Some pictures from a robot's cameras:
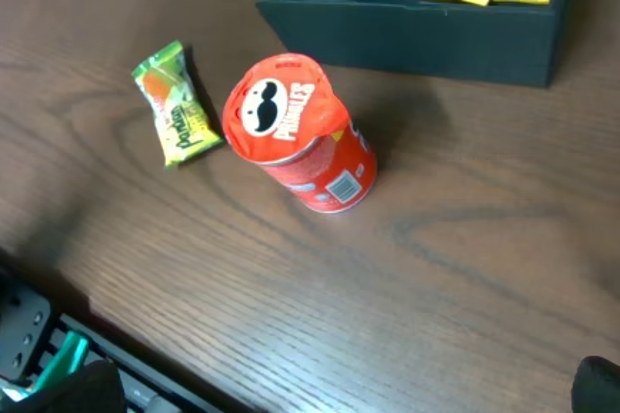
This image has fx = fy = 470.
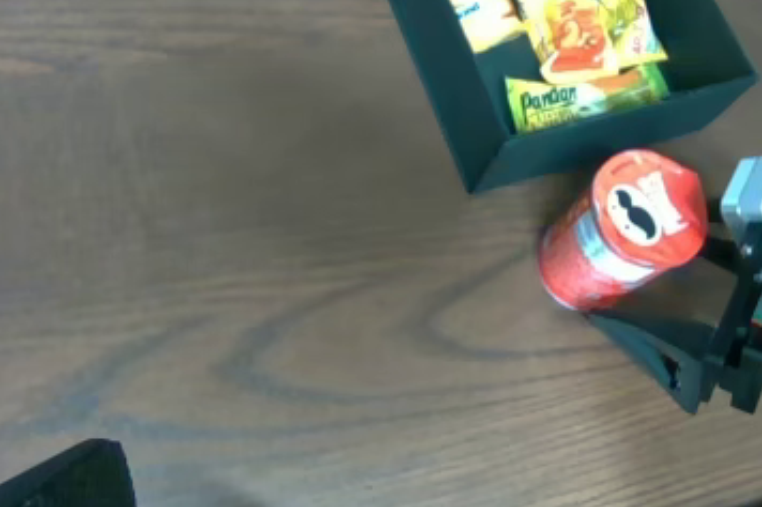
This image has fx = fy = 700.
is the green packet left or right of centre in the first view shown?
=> left
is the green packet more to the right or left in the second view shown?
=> right
